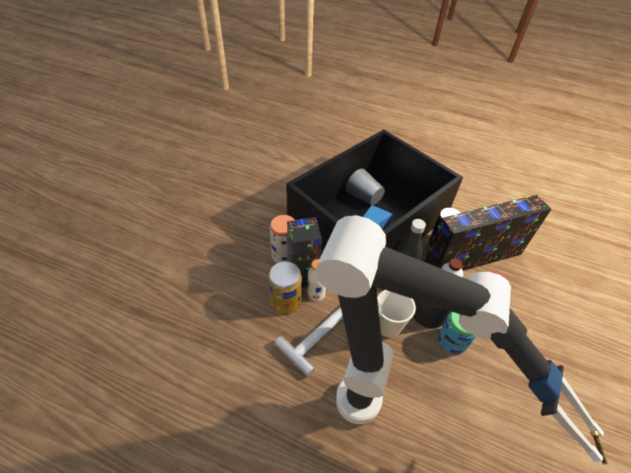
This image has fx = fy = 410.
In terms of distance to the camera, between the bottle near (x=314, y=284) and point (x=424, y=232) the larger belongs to point (x=424, y=232).
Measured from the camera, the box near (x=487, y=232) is 102.7 centimeters away.
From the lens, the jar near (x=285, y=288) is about 94.1 centimeters away.
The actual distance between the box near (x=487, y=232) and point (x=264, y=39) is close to 159.6 centimeters.
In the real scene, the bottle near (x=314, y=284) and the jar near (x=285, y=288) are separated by 9.3 centimeters, point to point.
